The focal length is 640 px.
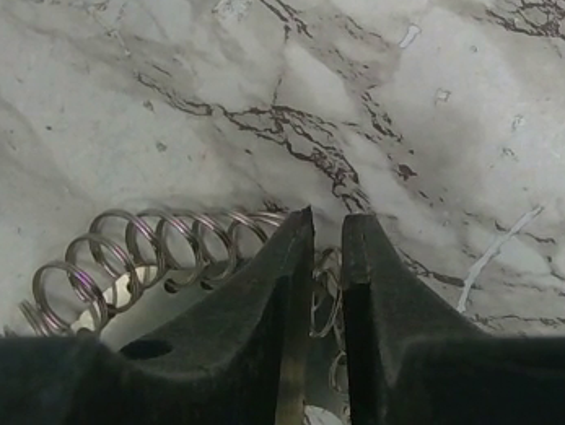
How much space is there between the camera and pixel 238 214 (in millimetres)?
171

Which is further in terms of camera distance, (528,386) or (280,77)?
(280,77)

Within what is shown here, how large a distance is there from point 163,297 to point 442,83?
91 millimetres

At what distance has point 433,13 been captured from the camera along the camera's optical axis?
153 millimetres

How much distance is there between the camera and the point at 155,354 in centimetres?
7.4

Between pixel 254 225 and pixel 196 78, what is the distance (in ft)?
0.133

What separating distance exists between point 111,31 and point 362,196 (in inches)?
2.98

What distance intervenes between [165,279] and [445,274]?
2.91 inches

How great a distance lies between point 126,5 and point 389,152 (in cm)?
7.6

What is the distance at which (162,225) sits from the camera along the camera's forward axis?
173 millimetres

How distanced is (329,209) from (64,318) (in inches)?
3.05

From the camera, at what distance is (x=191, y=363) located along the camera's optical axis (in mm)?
70

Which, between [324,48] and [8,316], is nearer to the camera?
[324,48]

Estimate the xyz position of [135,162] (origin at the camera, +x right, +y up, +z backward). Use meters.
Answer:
(-0.037, 0.013, -0.170)

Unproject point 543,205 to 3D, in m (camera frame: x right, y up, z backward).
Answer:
(0.068, 0.001, -0.163)

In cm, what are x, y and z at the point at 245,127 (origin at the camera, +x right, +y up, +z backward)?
(-0.9, 2.2, -16.5)

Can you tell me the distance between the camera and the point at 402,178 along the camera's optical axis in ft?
0.539

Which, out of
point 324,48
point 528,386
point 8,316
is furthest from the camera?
point 8,316

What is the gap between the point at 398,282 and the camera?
9.8cm

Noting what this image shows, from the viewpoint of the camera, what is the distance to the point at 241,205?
0.559 ft

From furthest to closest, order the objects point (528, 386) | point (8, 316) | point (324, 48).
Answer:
point (8, 316) > point (324, 48) > point (528, 386)

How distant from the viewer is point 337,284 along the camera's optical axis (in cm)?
17.2

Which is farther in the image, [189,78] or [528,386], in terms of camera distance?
[189,78]
